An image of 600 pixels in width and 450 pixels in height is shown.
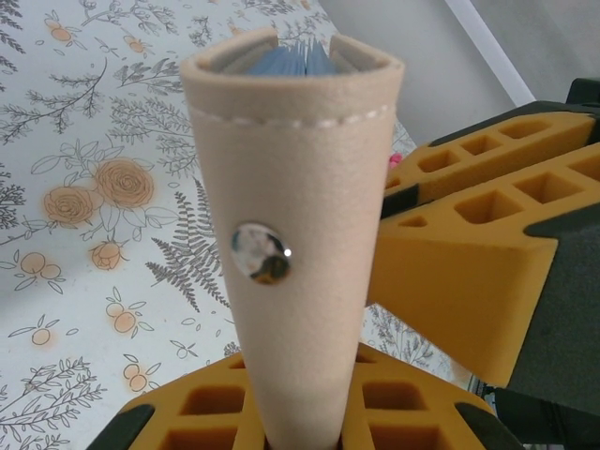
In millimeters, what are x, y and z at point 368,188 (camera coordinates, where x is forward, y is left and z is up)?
(34, -7, 3)

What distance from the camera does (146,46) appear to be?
12.94 inches

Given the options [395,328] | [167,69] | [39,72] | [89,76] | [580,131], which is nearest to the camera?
[580,131]

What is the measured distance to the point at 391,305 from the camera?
0.280ft

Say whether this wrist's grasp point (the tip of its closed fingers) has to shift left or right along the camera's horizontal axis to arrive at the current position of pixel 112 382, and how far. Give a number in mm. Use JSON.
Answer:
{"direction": "left", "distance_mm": 107}

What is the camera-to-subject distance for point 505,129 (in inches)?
3.95

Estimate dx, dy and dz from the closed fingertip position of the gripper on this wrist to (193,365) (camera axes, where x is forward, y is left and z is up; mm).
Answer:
(149, 70, -57)

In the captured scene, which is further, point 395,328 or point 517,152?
point 395,328

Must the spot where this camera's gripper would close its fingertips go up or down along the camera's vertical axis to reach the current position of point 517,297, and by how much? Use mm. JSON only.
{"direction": "up", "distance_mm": 22}

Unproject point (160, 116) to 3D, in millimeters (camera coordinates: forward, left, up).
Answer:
(308, 113, 91)

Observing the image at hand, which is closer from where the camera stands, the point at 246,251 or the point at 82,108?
the point at 246,251

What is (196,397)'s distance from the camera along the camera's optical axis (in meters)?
0.07

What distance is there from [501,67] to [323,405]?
27.27 inches

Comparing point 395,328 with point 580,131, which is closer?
point 580,131

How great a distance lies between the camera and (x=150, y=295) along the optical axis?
243mm

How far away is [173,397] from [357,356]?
39 millimetres

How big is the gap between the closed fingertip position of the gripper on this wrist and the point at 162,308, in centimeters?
17.7

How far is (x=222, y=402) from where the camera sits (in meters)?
0.07

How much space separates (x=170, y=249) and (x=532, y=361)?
0.778ft

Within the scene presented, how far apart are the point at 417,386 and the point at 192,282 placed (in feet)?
0.72

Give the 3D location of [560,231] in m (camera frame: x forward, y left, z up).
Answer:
(0.061, -0.044, -0.001)

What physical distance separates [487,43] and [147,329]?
64.4cm

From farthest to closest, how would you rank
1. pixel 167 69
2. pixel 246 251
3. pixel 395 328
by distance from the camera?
pixel 395 328 → pixel 167 69 → pixel 246 251

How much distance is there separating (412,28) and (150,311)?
64.5 centimetres

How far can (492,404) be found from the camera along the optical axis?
411 millimetres

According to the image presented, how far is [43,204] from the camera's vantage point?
8.85 inches

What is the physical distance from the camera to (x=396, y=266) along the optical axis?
0.08 m
